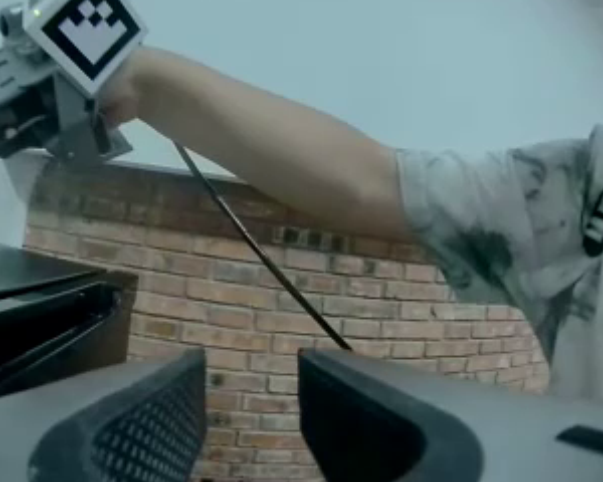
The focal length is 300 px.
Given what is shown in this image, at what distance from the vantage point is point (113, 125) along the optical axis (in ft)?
0.724

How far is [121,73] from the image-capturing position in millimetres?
186

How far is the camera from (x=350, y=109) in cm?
70.8

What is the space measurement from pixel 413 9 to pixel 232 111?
913 mm

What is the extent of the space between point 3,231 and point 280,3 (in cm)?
94.2

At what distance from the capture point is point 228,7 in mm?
614

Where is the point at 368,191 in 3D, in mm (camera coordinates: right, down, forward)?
(60, -42, 264)

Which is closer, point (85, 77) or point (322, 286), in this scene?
point (85, 77)

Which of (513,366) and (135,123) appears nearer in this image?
(135,123)

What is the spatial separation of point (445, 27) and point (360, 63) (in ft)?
1.279

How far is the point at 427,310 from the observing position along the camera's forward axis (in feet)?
3.092

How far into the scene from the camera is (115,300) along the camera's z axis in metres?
0.239

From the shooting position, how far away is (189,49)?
0.593 m

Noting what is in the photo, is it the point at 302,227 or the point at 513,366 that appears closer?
the point at 302,227

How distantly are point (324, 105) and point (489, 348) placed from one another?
1.007 metres

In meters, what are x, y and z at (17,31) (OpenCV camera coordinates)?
(-0.193, -0.141, 0.122)

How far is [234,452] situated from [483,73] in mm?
1380

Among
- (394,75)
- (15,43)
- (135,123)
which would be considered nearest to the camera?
(15,43)

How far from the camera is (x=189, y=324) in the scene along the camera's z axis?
0.747 m

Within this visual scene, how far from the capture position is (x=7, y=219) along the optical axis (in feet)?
1.803

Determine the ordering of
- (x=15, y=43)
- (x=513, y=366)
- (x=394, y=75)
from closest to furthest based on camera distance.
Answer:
(x=15, y=43), (x=394, y=75), (x=513, y=366)

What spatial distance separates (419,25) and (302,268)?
81.0 cm

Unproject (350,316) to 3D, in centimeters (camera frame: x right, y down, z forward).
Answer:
(14.0, 21.3, 86.7)
